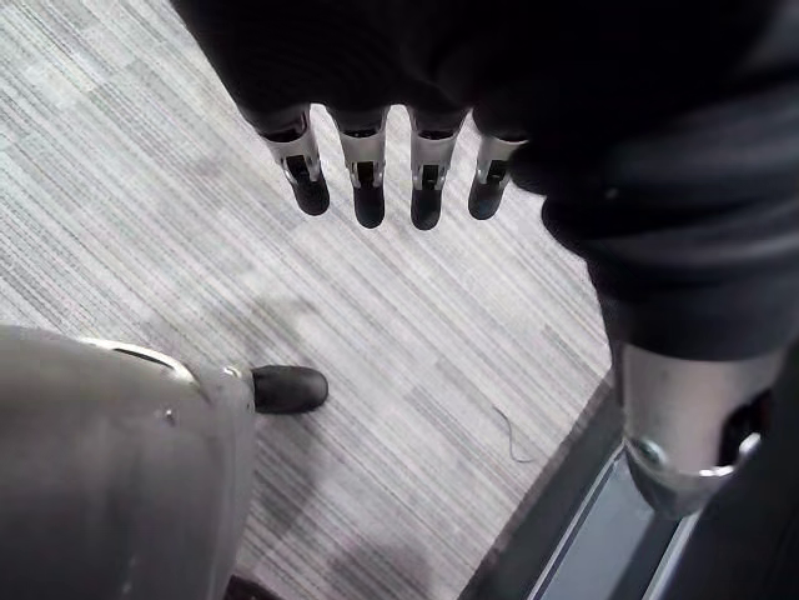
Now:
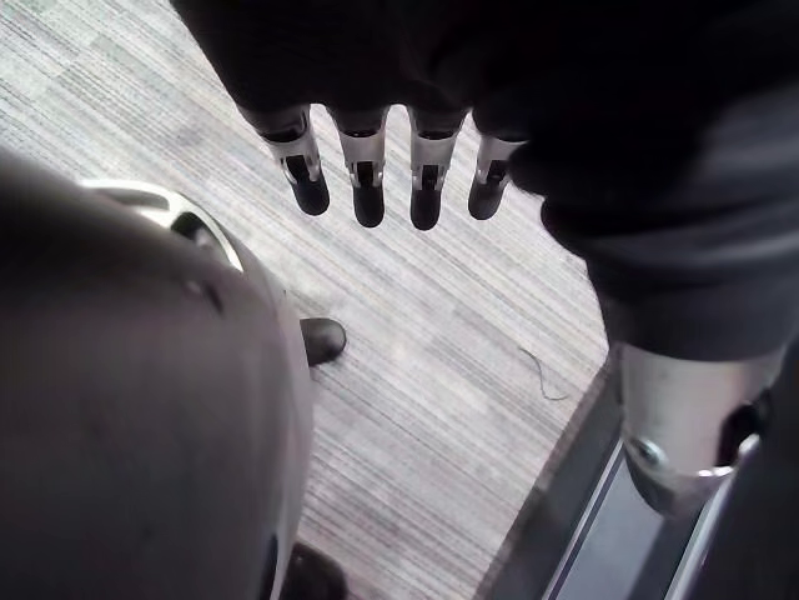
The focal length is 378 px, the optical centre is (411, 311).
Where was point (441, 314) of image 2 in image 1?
[423, 365]
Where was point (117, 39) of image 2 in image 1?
[154, 66]
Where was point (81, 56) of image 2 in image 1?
[116, 77]
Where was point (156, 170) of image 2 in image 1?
[171, 195]
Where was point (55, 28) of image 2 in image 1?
[94, 45]
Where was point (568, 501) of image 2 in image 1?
[524, 566]
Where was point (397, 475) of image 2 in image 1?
[361, 522]
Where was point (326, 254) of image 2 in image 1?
[322, 295]
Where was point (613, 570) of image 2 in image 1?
out of view
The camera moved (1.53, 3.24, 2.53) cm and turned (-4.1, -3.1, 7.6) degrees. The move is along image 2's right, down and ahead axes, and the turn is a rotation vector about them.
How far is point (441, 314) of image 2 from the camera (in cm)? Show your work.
In image 1: (423, 365)
Lens distortion: small
Without the rotation = (423, 365) rotated by (4.1, 3.1, -7.6) degrees = (449, 334)
Parallax in y = 334 - 314 = 20 px
Pixels from centre = 334 - 311 = 23 px
Depth = (focal length * move down - pixels from centre * move ahead) / parallax = (378 * 3.24 - 23 * 2.53) / 20 = (1224.72 - 58.19) / 20 = 1166.53 / 20 = 58.3 cm
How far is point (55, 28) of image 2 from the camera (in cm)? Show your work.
In image 1: (94, 45)
Lens distortion: too large to triangulate
Estimated depth: about 49.9 cm
